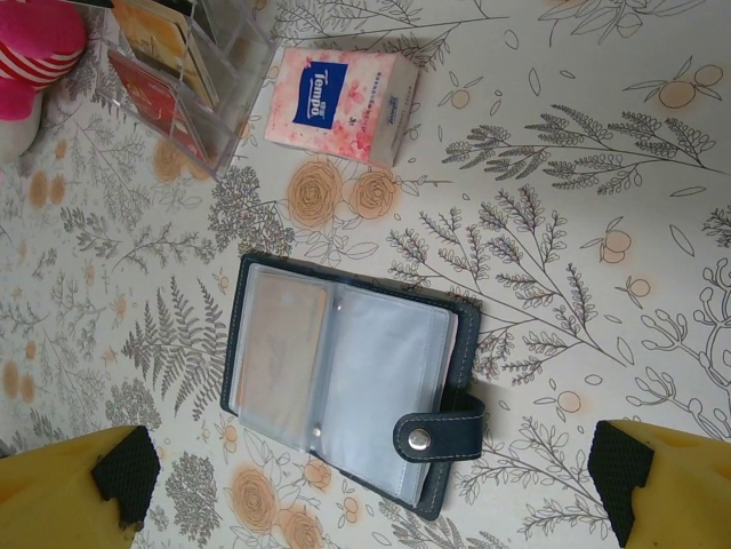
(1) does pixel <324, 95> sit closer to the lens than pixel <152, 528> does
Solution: Yes
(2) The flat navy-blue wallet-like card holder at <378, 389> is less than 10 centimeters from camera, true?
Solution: No
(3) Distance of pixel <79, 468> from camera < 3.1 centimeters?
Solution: No
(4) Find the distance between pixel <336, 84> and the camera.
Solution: 22.2 centimeters
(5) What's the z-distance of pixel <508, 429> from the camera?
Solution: 20.0 centimeters
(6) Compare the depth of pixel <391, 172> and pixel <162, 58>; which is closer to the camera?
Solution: Pixel <391, 172>
